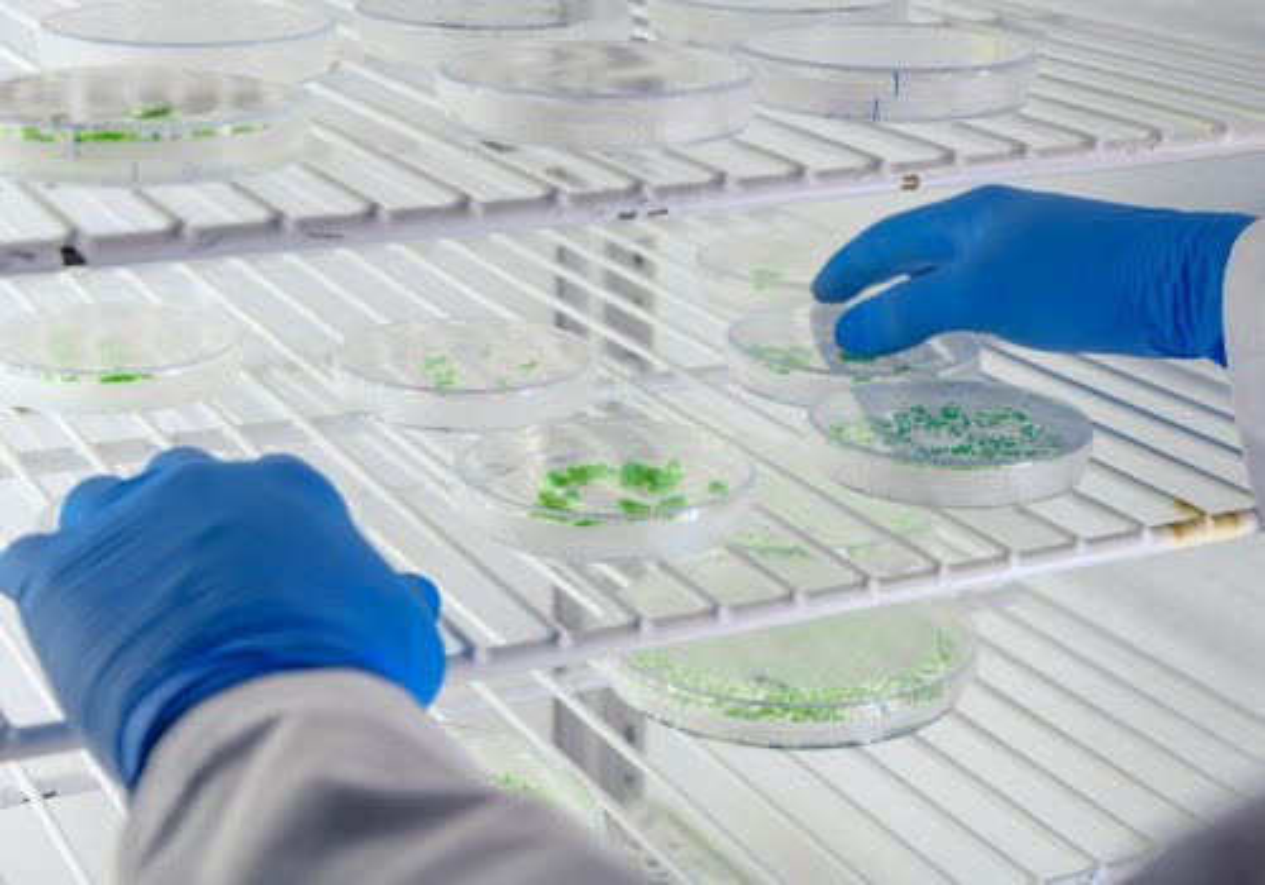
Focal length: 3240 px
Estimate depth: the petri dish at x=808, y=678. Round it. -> Approximately 100 centimeters.
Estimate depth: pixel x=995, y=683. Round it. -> Approximately 116 centimeters.
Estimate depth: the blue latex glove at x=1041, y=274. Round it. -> Approximately 98 centimeters.
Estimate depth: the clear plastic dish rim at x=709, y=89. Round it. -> Approximately 88 centimeters.
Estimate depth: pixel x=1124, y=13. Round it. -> Approximately 105 centimeters.
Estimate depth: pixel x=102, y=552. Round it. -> Approximately 80 centimeters.
